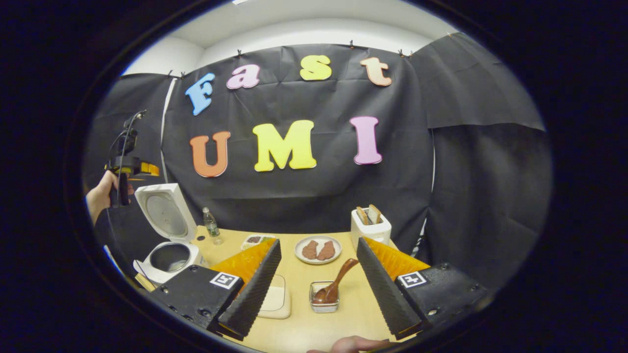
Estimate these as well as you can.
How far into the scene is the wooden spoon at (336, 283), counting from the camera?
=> 31.3 centimeters
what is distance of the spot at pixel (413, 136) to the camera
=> 84.5 centimeters
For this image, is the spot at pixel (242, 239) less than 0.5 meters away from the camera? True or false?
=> false
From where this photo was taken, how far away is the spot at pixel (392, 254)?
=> 10.0 centimeters
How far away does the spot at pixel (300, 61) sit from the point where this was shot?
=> 80.2 centimeters
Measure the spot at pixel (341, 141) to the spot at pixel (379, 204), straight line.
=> 47.9 centimeters
